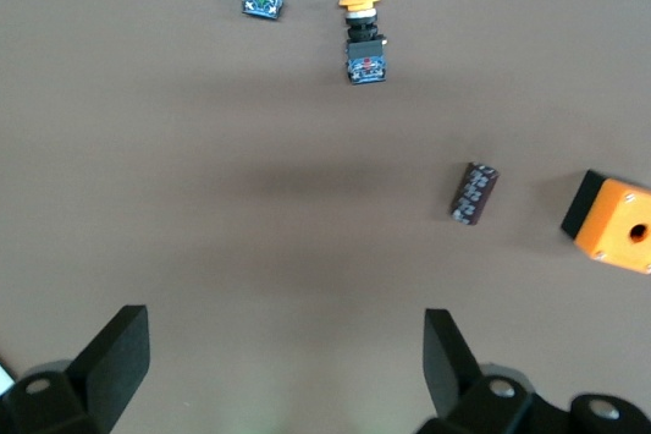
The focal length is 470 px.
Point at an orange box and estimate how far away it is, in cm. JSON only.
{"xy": [627, 223], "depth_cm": 46.6}
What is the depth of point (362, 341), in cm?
57.2
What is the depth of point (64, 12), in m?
0.446
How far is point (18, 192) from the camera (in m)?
0.499
